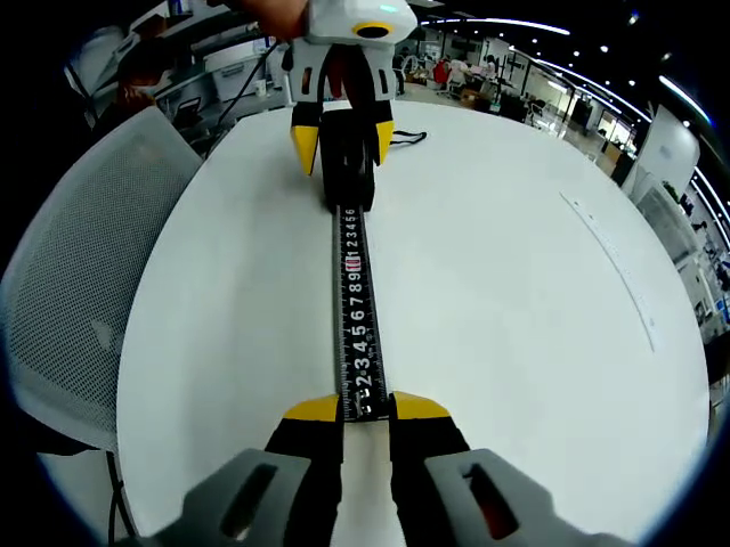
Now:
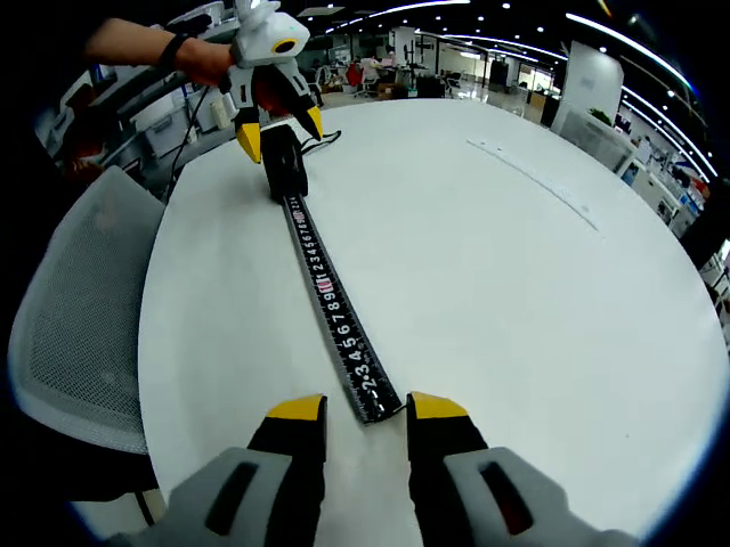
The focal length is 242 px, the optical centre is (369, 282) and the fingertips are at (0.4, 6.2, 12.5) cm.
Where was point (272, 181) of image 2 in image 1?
[326, 181]
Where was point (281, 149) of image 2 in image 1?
[344, 148]
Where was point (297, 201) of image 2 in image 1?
[354, 214]
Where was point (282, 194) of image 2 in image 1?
[336, 203]
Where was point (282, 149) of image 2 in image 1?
[346, 149]
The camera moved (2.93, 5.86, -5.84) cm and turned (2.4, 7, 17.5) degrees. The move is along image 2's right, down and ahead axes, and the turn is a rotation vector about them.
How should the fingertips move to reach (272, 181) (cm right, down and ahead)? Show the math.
Same point in image 1: (326, 181)
Lens distortion: too large to triangulate
Estimated depth ≈ 25.8 cm
Right of the camera ≈ -11.8 cm
Down from the camera ≈ -12.2 cm
From the fingertips = (right, down, depth) - fingertips = (-11.8, -12.2, 25.8) - (0.4, 6.2, 12.5) = (-12.2, -18.4, 13.3) cm
Between the fingers? no
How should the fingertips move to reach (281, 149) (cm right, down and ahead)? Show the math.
Same point in image 1: (344, 148)
Lens distortion: too large to triangulate
Estimated depth ≈ 23.5 cm
Right of the camera ≈ -10.2 cm
Down from the camera ≈ -15.3 cm
From the fingertips = (right, down, depth) - fingertips = (-10.2, -15.3, 23.5) - (0.4, 6.2, 12.5) = (-10.6, -21.5, 11.0) cm
Between the fingers? no
